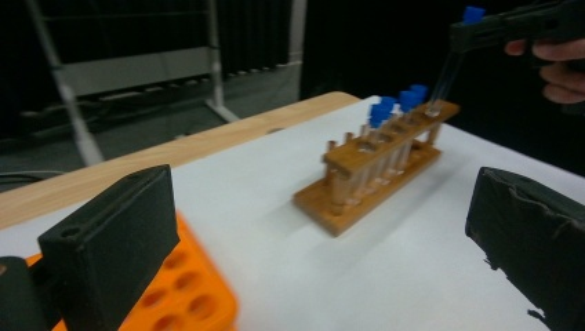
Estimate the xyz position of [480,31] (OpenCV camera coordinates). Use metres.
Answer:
(0.178, -0.128, 0.282)

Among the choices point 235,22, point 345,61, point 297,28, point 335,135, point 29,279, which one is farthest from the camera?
point 297,28

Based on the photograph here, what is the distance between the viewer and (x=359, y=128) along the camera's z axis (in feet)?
1.681

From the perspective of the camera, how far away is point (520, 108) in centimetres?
80.5

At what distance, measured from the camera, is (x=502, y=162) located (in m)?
0.452

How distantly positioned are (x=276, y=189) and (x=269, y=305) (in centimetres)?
14.8

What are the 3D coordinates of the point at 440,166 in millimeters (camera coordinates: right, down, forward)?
(214, 0, 432)

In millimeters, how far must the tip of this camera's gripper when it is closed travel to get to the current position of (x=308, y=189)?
234

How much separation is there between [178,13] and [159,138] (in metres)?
0.822

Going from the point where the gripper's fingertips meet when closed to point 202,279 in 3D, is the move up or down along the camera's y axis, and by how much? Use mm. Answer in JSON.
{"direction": "down", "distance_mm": 71}

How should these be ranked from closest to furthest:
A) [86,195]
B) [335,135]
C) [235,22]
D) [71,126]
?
[86,195]
[335,135]
[71,126]
[235,22]

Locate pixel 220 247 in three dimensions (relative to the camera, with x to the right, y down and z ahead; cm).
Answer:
(-7.0, 7.9, 29.0)

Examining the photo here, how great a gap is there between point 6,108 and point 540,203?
170.9 cm

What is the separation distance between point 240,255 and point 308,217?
87mm

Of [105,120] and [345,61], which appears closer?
[345,61]

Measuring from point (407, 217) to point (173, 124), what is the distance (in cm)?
166.1

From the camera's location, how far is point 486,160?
0.454 meters

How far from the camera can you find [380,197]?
34.6 centimetres

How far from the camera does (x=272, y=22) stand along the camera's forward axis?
2.419m

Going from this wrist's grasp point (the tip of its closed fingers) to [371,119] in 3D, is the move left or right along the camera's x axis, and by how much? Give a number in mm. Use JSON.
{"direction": "right", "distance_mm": 65}

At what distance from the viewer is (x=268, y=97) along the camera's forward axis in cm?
216.1

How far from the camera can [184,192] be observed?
350mm

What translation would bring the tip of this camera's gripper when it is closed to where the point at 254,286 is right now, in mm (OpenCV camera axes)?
(-43, 97, 146)

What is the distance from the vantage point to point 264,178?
0.384m

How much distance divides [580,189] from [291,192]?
395mm

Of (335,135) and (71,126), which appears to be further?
(71,126)

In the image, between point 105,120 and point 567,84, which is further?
point 105,120
